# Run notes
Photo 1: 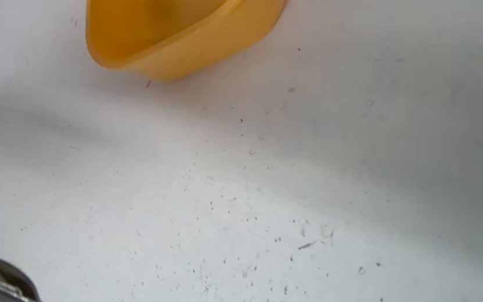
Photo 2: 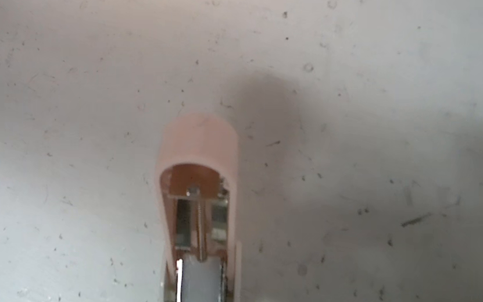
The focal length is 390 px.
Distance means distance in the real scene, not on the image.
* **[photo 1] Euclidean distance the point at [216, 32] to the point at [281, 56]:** 55 mm
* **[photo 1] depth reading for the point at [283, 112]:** 279 mm
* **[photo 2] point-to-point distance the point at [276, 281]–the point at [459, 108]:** 95 mm
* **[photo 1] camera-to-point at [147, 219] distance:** 317 mm
